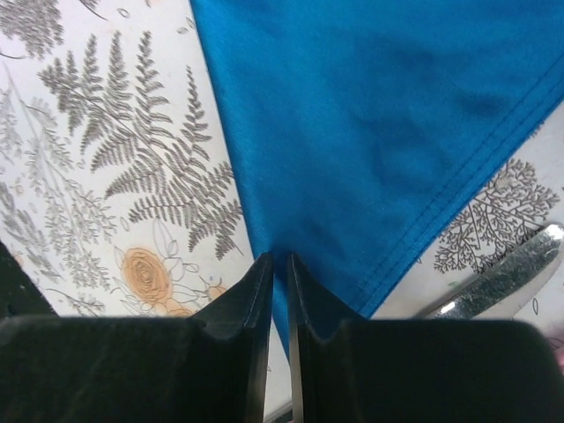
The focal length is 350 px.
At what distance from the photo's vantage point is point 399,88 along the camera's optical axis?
0.129 meters

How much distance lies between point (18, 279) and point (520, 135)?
1.180ft

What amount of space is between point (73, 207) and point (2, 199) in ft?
0.268

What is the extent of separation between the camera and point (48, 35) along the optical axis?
7.66 inches

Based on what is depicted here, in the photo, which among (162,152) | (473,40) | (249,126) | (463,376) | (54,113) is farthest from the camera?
(54,113)

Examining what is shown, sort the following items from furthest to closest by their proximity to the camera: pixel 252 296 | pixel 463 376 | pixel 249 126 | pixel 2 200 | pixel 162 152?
pixel 2 200
pixel 162 152
pixel 249 126
pixel 252 296
pixel 463 376

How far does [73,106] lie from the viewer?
0.664ft

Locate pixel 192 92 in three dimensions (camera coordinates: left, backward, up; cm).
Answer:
(4.4, -16.7, 5.9)

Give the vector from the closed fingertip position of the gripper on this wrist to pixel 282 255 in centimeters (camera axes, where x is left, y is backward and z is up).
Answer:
(-0.1, -2.2, 0.0)

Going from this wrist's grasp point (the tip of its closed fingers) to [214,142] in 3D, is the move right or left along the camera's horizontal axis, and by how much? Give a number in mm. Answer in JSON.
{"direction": "left", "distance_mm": 32}

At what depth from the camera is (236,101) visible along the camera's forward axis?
0.509 feet

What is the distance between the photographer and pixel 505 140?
0.120 m

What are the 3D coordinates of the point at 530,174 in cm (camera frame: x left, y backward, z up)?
(-8.8, -12.2, 1.5)

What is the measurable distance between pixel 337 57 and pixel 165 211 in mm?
123

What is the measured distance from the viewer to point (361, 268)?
154mm

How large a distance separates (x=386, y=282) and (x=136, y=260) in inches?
6.07

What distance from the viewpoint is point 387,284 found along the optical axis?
0.497ft

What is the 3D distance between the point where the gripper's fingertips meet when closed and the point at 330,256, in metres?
0.026

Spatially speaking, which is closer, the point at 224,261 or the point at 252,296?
the point at 252,296

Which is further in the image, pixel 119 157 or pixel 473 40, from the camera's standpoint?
pixel 119 157

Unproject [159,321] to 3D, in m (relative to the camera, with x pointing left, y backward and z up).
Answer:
(0.012, -0.035, -0.011)

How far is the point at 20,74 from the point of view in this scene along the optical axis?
0.699 ft

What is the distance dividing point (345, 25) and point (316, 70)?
0.019 m

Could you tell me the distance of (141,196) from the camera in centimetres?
20.1

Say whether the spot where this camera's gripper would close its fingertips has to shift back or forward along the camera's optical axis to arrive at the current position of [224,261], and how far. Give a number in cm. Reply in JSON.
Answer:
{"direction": "forward", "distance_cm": 4.0}

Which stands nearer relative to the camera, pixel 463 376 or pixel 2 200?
pixel 463 376

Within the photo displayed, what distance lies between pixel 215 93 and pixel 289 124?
3.9 cm
